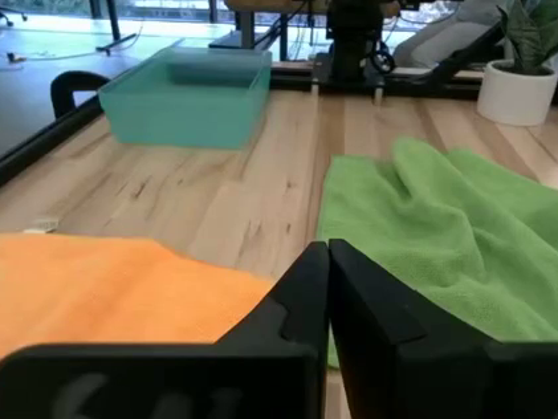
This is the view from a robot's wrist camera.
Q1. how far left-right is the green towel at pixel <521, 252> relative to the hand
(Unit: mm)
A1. Right: 176 mm

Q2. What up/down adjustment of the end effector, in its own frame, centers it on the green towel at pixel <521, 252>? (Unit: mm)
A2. Down: 110 mm

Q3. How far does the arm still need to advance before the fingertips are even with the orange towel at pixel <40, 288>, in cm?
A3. 16.8 cm

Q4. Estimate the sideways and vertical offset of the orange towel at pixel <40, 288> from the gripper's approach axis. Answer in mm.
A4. Left: 188 mm and down: 121 mm

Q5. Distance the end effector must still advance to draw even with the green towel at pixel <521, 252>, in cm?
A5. 20.3 cm

